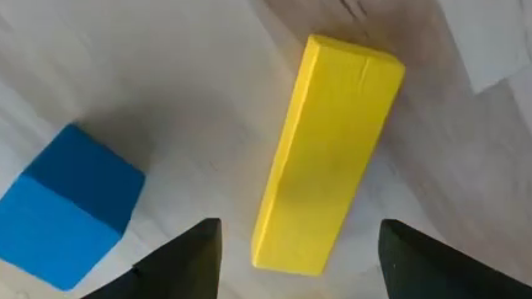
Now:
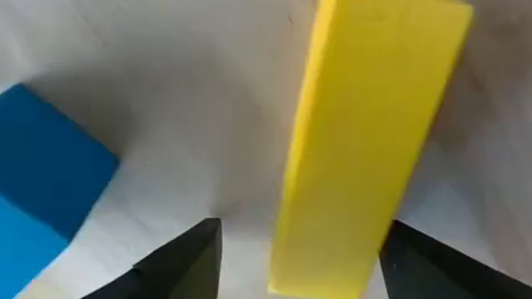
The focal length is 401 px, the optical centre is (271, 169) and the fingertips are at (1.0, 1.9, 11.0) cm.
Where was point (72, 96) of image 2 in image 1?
[109, 131]
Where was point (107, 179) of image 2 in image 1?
[139, 189]
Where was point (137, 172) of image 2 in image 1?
[160, 184]
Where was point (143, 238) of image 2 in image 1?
[162, 234]
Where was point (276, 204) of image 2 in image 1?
[260, 201]
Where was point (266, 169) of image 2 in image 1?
[255, 174]
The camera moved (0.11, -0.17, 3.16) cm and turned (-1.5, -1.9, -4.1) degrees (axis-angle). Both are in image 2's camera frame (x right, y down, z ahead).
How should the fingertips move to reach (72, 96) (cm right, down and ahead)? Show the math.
Match in image 1: (109, 131)
Lens distortion: small
With the camera's turn undone = (109, 131) rotated by (1.5, 1.9, 4.1) degrees = (127, 110)
Shift in x = 127 - 72 = 55 px
Pixels from centre = 127 - 271 = -144 px
Depth = (focal length * move right - pixels from centre * move ahead) / shift = (401 * 0.11 - (-144) * 3.16) / 55 = (44.11 - (-455.04)) / 55 = 499.15 / 55 = 9.1 cm
Right of the camera = (x - centre x) * depth / focal length = (72 - 271) * 9.1 / 401 = -4.5 cm
Down from the camera = (y - centre y) * depth / focal length = (96 - 169) * 9.1 / 401 = -1.7 cm
Offset = (right, down, depth) - fingertips = (-4.5, -1.7, 9.1) - (1.0, 1.9, 11.0) = (-5.5, -3.6, -1.9) cm
Between the fingers? no
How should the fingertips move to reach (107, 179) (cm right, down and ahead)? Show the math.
Match in image 1: (139, 189)
Lens distortion: small
With the camera's turn undone = (139, 189) rotated by (1.5, 1.9, 4.1) degrees = (153, 169)
Shift in x = 153 - 107 = 46 px
Pixels from centre = 153 - 271 = -118 px
Depth = (focal length * move right - pixels from centre * move ahead) / shift = (401 * 0.11 - (-118) * 3.16) / 46 = (44.11 - (-372.88)) / 46 = 416.99 / 46 = 9.1 cm
Right of the camera = (x - centre x) * depth / focal length = (107 - 271) * 9.1 / 401 = -3.7 cm
Down from the camera = (y - centre y) * depth / focal length = (179 - 169) * 9.1 / 401 = 0.2 cm
Offset = (right, down, depth) - fingertips = (-3.7, 0.2, 9.1) - (1.0, 1.9, 11.0) = (-4.7, -1.7, -1.9) cm
Between the fingers? no
